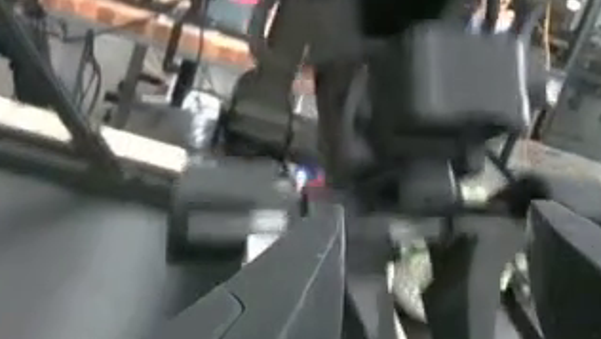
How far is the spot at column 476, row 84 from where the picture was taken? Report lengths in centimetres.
~20.5 centimetres

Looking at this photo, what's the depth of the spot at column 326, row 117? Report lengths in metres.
~0.273 metres

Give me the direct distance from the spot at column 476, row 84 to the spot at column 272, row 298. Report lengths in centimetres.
~15.2 centimetres

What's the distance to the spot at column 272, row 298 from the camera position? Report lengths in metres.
~0.073 metres

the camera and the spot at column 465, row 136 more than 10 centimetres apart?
Yes

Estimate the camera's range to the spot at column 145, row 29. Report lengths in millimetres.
~1672 millimetres

